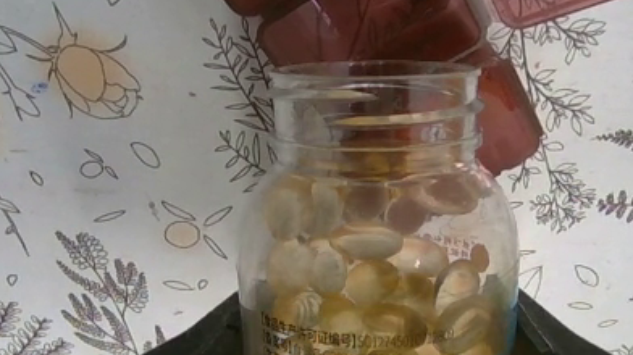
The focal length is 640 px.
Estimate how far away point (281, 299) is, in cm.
10.1
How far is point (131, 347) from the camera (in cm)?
19.1
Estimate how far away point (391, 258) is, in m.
0.10
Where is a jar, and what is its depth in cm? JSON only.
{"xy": [378, 262], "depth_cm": 9.7}
